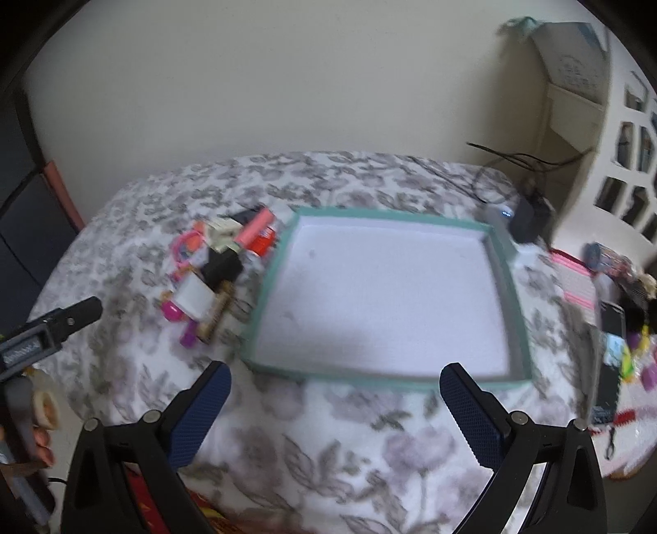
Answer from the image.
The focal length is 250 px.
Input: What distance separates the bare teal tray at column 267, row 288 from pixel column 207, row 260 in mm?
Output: 105
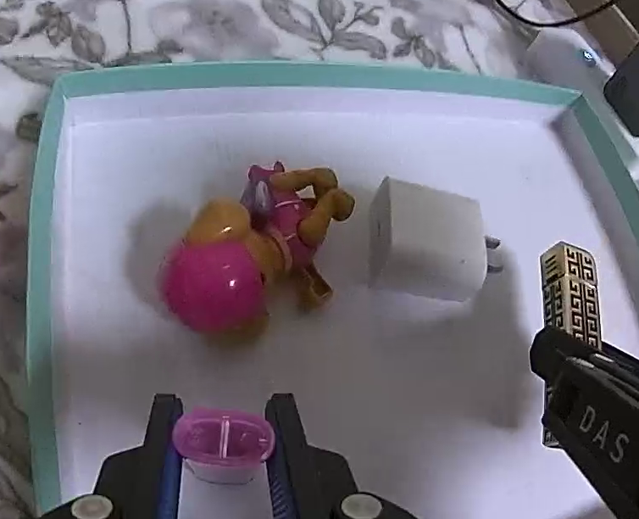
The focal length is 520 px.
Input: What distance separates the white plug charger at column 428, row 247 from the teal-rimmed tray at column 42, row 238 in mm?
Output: 140
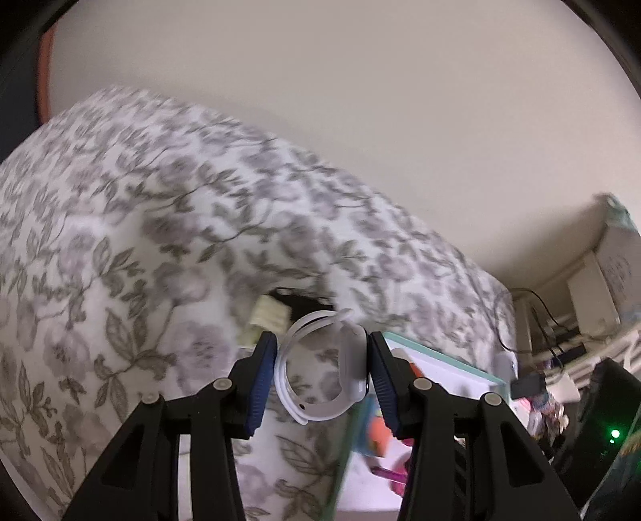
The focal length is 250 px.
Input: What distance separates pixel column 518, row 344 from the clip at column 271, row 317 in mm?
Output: 653
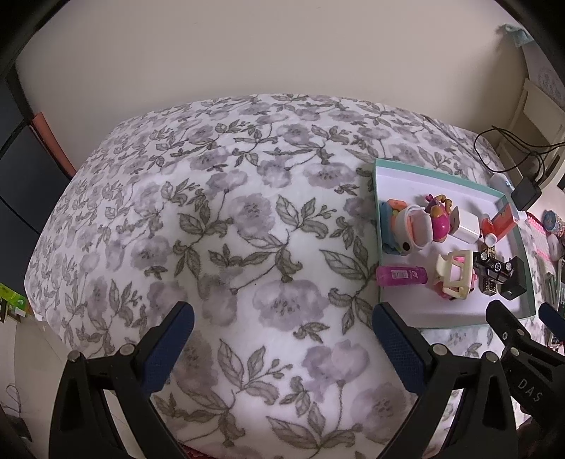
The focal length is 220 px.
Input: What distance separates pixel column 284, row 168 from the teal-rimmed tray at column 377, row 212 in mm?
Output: 160
